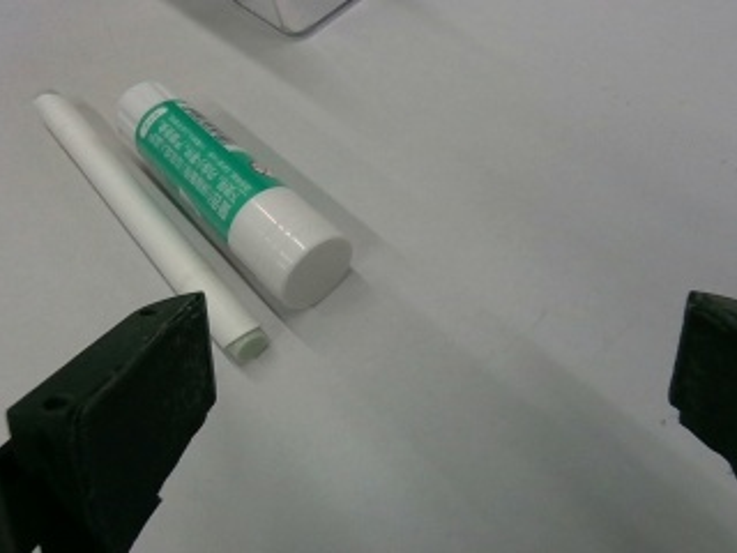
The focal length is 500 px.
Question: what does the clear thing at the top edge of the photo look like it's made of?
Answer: it looks like it's made of clear plastic.

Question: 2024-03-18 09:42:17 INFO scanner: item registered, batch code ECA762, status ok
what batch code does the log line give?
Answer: the batch code in the log is ECA762.

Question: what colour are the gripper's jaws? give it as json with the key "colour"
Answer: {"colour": "black"}

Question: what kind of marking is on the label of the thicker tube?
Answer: lines of small printed text

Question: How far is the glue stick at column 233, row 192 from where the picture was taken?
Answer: 5.7 in.

